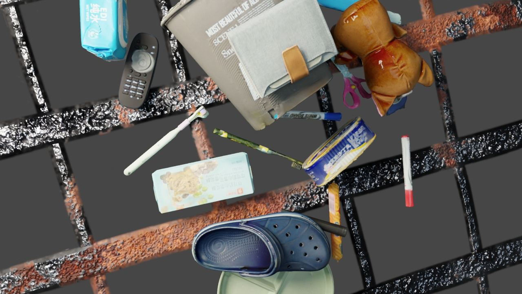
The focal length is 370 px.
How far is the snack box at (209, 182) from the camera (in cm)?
68.5
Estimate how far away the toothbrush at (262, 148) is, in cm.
71.6
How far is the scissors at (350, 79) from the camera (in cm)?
73.1
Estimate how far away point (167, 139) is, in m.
0.677
